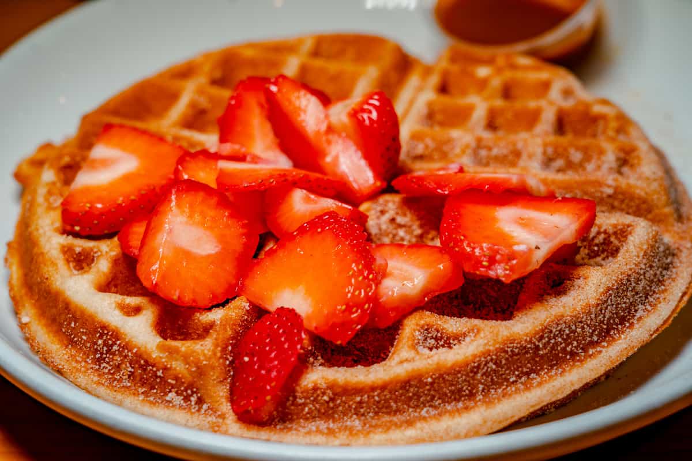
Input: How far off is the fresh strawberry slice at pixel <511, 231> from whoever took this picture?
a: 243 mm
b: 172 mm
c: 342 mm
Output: a
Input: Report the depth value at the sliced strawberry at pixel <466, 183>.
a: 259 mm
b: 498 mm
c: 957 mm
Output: a
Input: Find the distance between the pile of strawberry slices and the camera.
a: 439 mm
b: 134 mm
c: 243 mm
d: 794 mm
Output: c
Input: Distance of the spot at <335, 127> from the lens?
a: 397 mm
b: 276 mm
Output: b
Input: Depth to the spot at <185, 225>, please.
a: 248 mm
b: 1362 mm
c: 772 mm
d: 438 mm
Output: a
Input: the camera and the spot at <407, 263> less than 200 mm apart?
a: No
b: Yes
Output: a
